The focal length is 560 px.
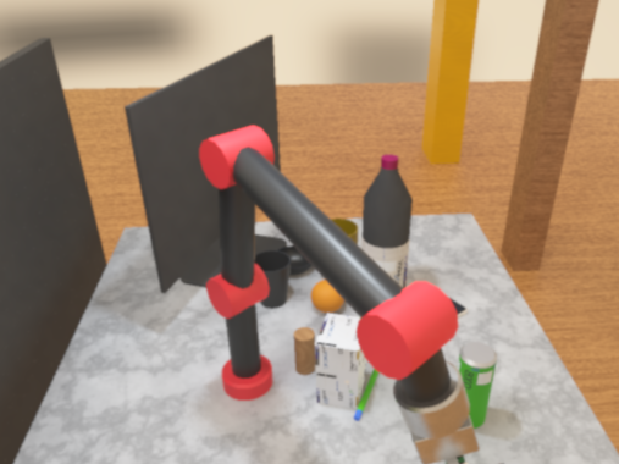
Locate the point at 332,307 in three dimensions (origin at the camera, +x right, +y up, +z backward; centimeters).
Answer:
(4.4, -14.3, -106.3)

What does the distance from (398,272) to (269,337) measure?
0.266 m

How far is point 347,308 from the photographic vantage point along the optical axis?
3.618 feet

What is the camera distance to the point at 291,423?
86.3 centimetres

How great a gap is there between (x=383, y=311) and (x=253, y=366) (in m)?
0.476

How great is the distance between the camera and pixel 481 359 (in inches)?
30.58

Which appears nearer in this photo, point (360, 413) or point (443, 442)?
point (443, 442)

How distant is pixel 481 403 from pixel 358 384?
185mm

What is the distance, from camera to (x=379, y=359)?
48.4cm

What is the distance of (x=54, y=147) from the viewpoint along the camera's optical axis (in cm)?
118.4

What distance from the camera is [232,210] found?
2.396 ft

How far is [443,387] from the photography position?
505 mm

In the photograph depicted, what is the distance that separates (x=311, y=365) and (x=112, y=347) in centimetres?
36.4

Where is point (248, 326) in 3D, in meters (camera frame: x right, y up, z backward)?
(-0.091, -0.143, -0.851)

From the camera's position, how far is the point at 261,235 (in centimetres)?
135.7
